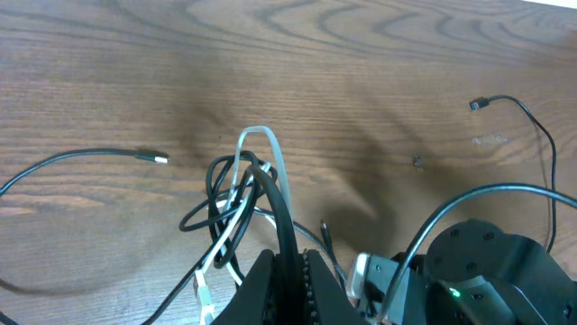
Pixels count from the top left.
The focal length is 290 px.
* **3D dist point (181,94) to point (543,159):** 63.8 centimetres
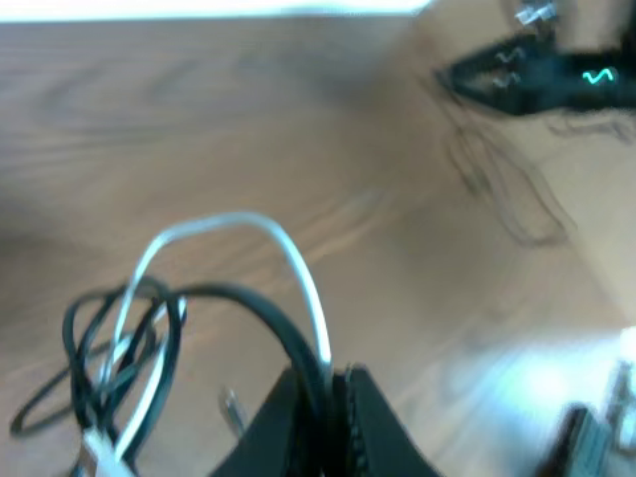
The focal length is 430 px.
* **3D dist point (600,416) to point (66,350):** 74.6 centimetres
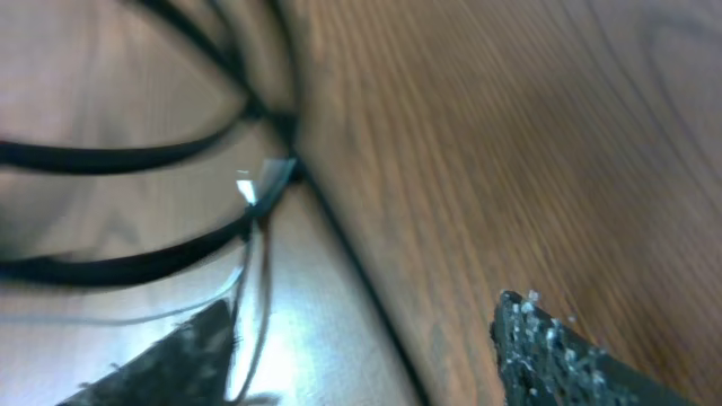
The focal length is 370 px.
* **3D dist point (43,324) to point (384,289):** 27.8 centimetres
